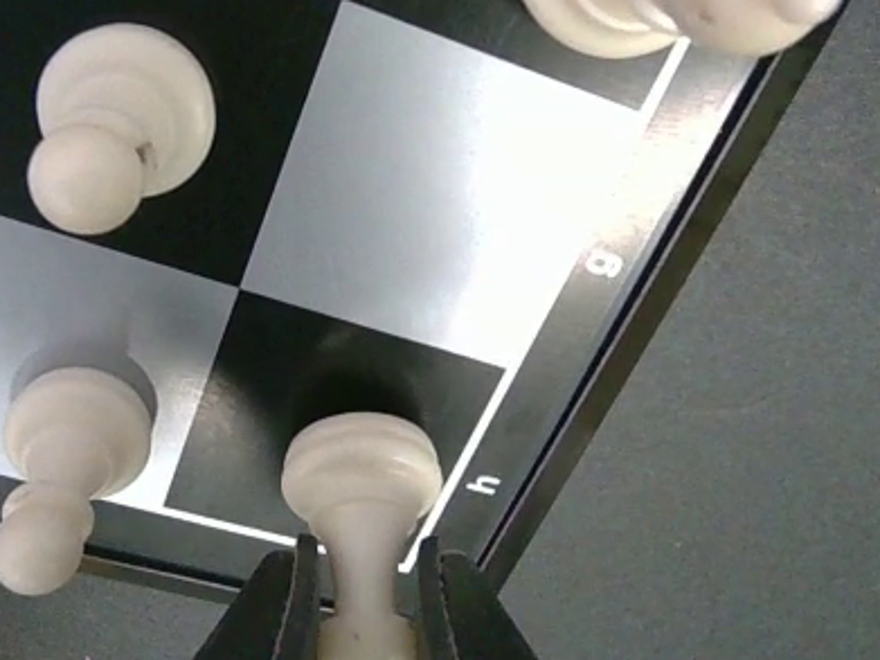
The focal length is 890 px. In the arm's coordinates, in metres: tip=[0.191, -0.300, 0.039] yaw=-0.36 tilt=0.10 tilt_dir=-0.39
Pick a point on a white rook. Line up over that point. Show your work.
White rook: pixel (363, 487)
Going straight down, the gripper lands at: (371, 594)
Gap right in the picture ≈ -0.001 m
Gap up in the picture ≈ 0.010 m
Picture right, in the arm's axes = (cos(yaw), sin(yaw)) = (cos(-0.36), sin(-0.36)) = (0.936, -0.352)
Picture up, in the arm's axes = (-sin(yaw), cos(yaw)) = (0.352, 0.936)
Move = gap right × picture right + gap up × picture up = -0.001 × (0.936, -0.352) + 0.010 × (0.352, 0.936) = (0.003, 0.010) m
Target = tip + move = (0.191, -0.300) + (0.003, 0.010) = (0.194, -0.290) m
Distance to move = √(0.003² + 0.010²) = 0.010 m
Lined up already (within 0.02 m)? 0.010 < 0.02, so yes
